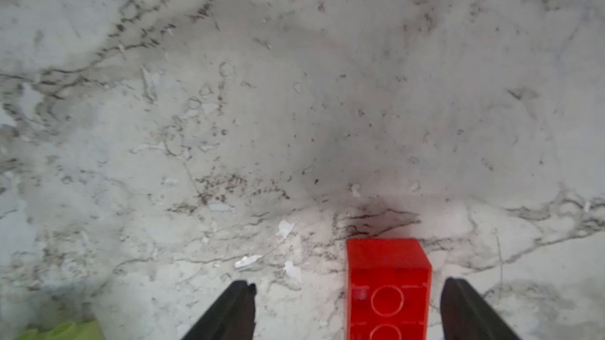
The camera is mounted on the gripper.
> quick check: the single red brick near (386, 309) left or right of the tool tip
right
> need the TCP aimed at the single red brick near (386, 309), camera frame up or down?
down
